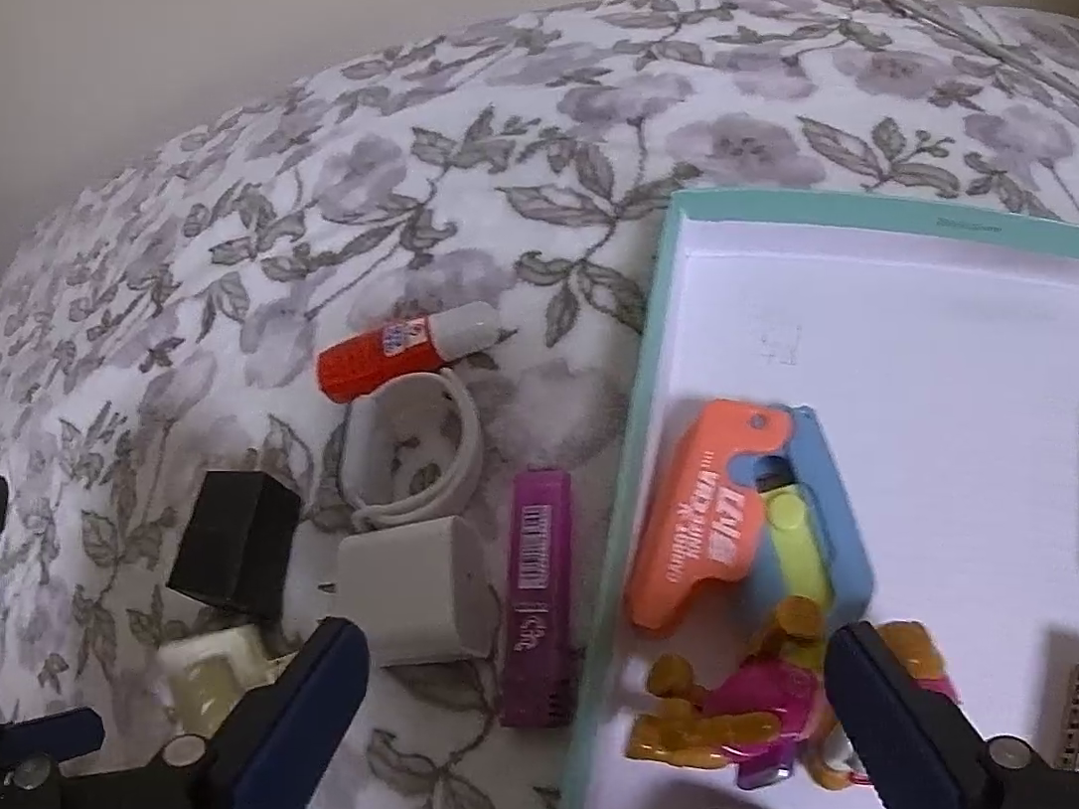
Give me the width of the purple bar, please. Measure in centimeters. 2.0
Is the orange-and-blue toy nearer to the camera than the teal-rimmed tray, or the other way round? orange-and-blue toy
